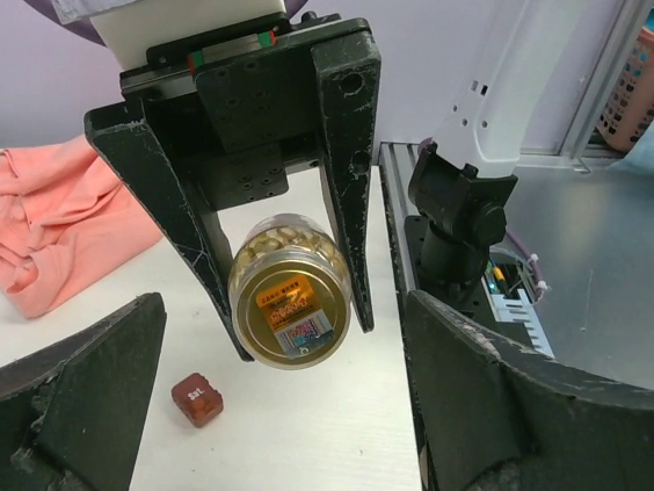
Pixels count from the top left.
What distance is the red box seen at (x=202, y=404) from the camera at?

0.359 meters

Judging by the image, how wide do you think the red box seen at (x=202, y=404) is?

0.039 meters

